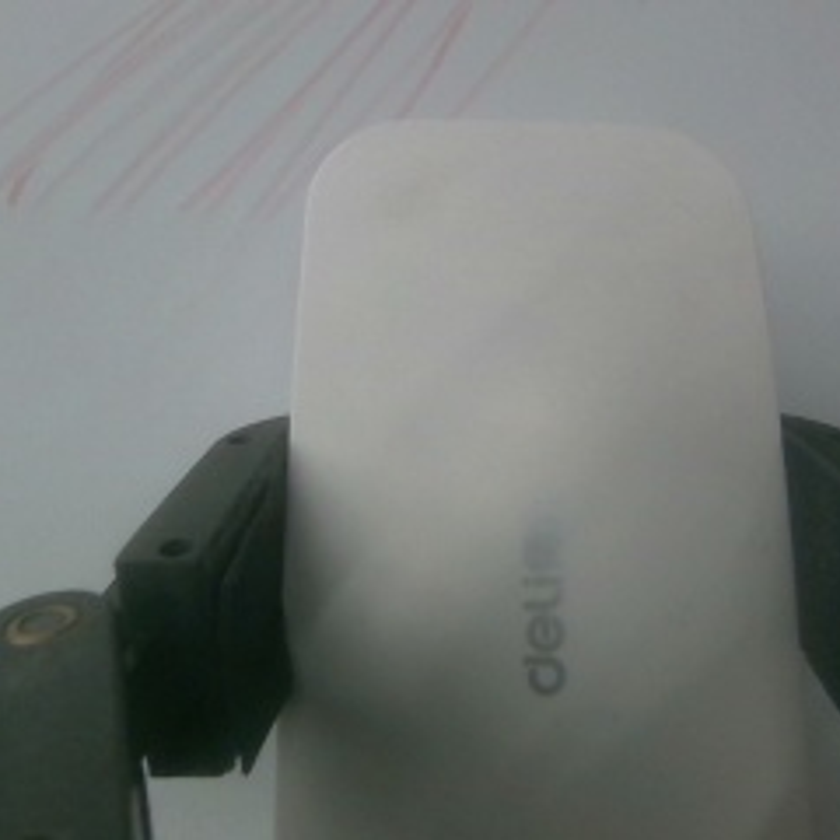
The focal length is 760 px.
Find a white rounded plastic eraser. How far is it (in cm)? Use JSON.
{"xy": [537, 586], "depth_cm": 8.7}
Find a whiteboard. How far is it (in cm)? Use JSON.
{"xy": [12, 169], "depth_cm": 12.8}
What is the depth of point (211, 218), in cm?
12.7
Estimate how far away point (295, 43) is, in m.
0.134
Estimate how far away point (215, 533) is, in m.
0.072
